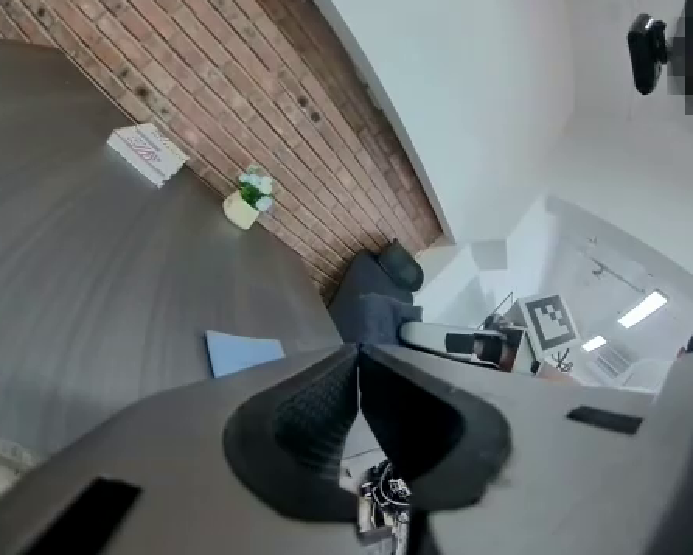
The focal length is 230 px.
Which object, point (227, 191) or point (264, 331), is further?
point (227, 191)

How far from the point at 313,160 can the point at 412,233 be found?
75.3 centimetres

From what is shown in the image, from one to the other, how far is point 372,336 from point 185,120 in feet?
2.63

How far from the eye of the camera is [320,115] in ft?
2.32

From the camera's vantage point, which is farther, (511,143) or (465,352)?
(511,143)

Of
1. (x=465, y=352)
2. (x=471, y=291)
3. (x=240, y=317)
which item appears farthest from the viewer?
(x=471, y=291)

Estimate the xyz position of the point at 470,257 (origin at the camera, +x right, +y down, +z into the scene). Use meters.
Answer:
(0.804, -0.112, 1.422)

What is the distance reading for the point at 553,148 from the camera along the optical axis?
1.22 m

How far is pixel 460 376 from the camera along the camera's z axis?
0.07m

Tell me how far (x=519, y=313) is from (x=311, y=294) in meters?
0.69

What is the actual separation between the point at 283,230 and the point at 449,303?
1333 millimetres

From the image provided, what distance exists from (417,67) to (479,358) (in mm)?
888

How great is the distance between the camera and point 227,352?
0.33m

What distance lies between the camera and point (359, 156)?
2.868 ft

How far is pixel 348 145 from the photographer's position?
826 mm

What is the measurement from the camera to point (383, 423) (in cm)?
10.0

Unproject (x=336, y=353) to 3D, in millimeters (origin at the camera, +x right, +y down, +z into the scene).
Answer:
(-4, 34, 104)

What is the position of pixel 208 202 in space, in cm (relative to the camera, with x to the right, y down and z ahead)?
(-42.1, -21.3, 63.1)

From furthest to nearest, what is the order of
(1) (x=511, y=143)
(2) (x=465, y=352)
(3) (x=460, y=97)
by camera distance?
1. (1) (x=511, y=143)
2. (3) (x=460, y=97)
3. (2) (x=465, y=352)

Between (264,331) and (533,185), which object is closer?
(264,331)

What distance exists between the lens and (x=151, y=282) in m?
0.29

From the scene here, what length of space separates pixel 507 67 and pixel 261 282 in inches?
55.46

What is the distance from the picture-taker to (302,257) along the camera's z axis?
3.534ft
